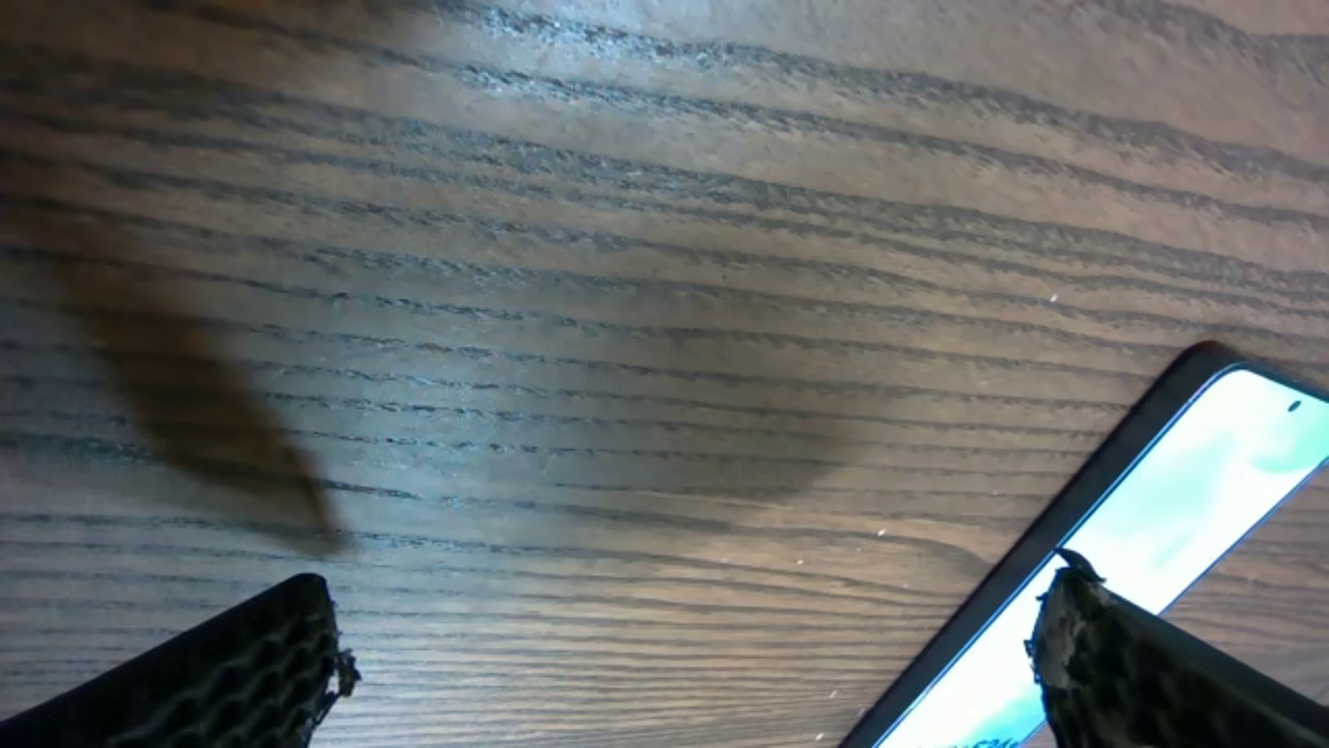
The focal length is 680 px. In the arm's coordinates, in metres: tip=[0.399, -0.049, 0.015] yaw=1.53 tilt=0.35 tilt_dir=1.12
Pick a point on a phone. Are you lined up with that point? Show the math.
Phone: pixel (1215, 447)
Going straight down, the gripper lands at: (615, 496)
Offset right in the picture ≈ 0.142 m
Offset up in the picture ≈ -0.017 m (as if seen from straight overhead; perspective puts the point's pixel above the landing spot)
Picture right, in the arm's axes = (cos(yaw), sin(yaw)) = (cos(1.53), sin(1.53)) = (0.041, 0.999)
Picture up, in the arm's axes = (-sin(yaw), cos(yaw)) = (-0.999, 0.041)
Move = offset right · picture right + offset up · picture up = 0.142 · (0.041, 0.999) + (-0.017) · (-0.999, 0.041) = (0.023, 0.141) m
Target = tip + move = (0.399, -0.049) + (0.023, 0.141) = (0.422, 0.092) m
Length of the move = √(0.023² + 0.141²) = 0.143 m
Lined up (within 0.02 m)? 0.143 ≥ 0.02, so no
